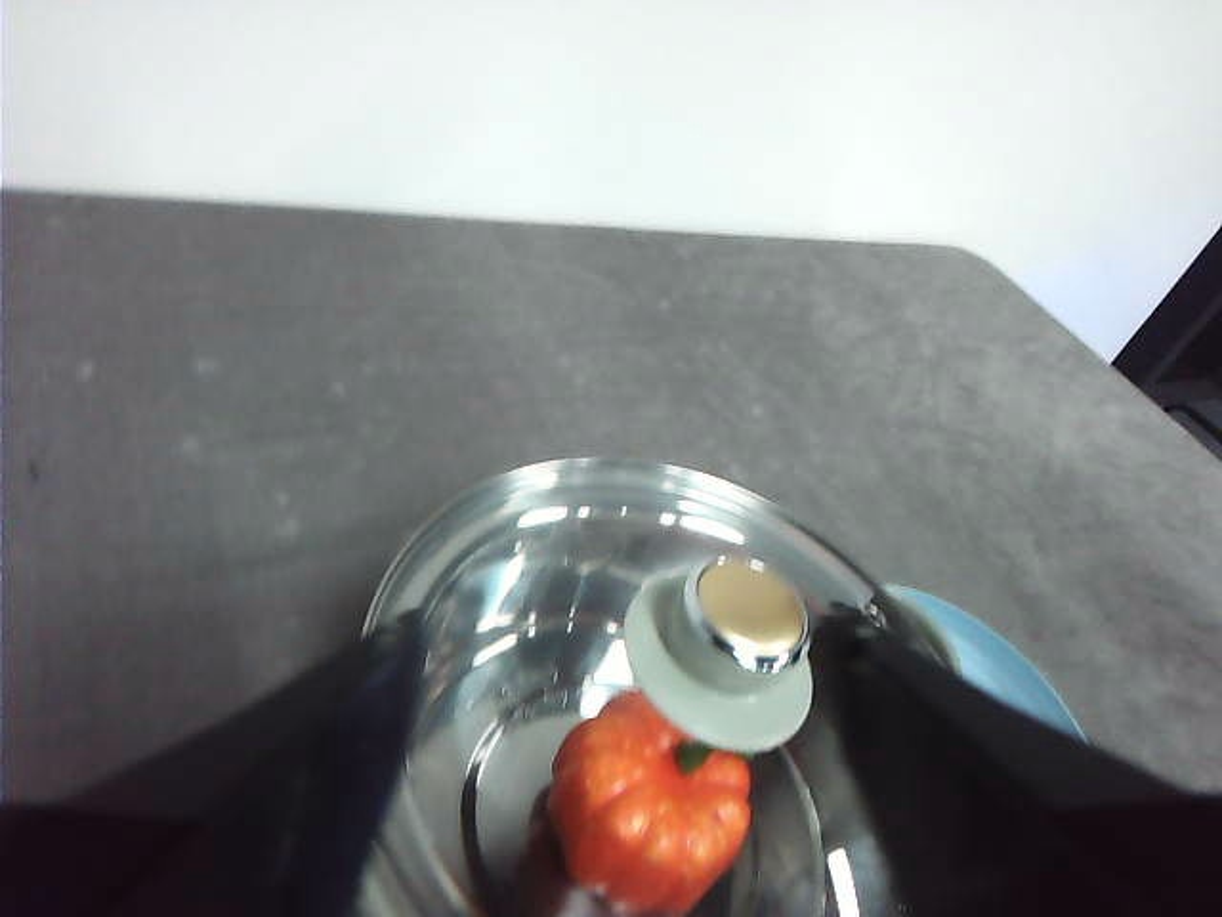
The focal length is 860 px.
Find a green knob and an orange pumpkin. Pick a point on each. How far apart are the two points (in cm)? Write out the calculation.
Green knob: at (737, 640), depth: about 26.9 cm
Orange pumpkin: at (638, 812), depth: about 31.2 cm
Difference in the image plane: about 7.7 cm
Depth difference = 31.2 - 26.9 = 4.3 cm
Straight-line distance = sqrt(difference in the image plane^2 + depth difference^2) = sqrt(7.7^2 + 4.3^2) = 8.8 cm
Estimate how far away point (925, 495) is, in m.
0.702
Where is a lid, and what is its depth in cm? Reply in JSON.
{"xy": [516, 575], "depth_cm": 37.3}
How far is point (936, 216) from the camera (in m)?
1.057
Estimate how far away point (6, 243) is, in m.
0.580
